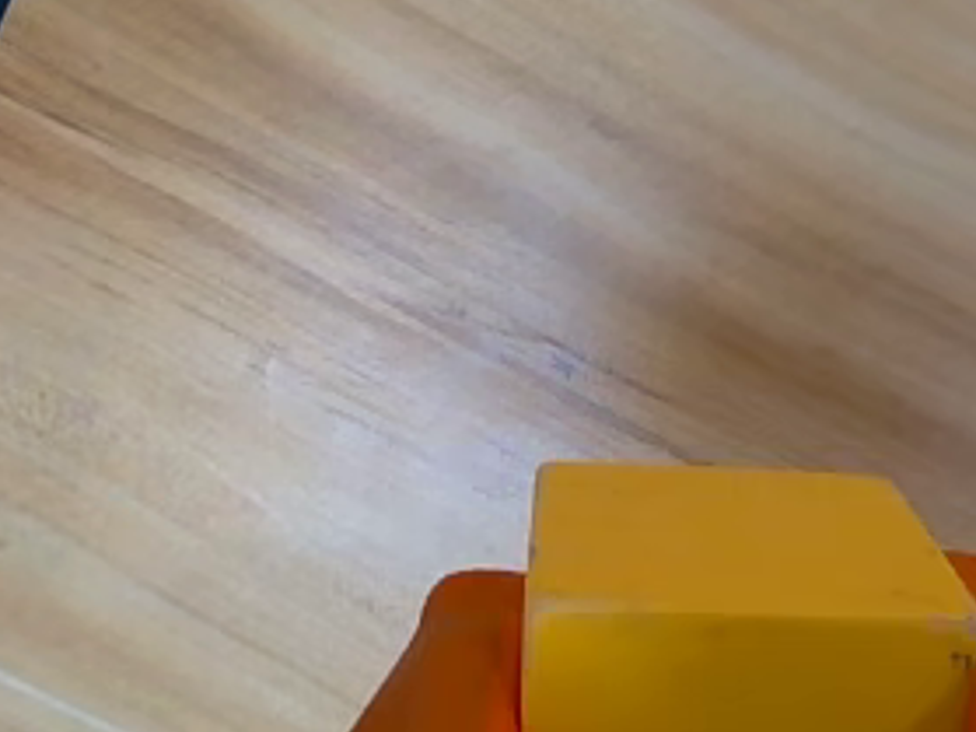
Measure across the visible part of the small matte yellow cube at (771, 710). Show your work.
True size ~ 4.0 cm
Edge pixels: (521, 701), (965, 718)
Size in pixels = sqrt((965 - 521)**2 + (718 - 701)**2) = 444 px
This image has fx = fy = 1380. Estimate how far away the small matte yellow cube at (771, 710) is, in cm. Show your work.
Depth = focal length * true size / size in pixels = 1380 * 4.0 / 444 = 12.4 cm
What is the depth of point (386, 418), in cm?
23.6
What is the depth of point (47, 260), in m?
0.23
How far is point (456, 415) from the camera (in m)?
0.23
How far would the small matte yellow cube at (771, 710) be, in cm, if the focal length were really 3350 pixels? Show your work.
Depth = focal length * true size / size in pixels = 3350 * 4.0 / 444 = 30.2 cm
